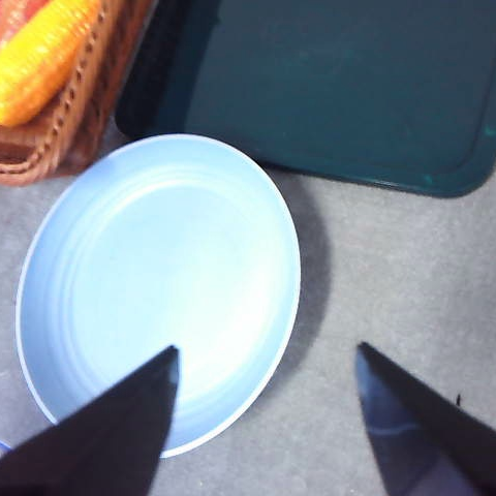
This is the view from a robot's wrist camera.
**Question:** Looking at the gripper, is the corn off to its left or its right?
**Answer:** Left, I think.

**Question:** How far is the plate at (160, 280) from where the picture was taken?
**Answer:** 0.311 m from the camera.

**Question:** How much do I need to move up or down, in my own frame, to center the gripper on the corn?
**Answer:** That's 0.077 m up, gripper frame.

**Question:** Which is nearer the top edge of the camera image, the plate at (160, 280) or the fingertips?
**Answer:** The plate at (160, 280) is nearer the top of the camera image than the fingertips.

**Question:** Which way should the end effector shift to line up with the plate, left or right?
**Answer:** The answer is left.

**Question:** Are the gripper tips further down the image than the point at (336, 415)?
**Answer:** No.

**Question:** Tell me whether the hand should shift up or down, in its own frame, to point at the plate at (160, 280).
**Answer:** Move down.

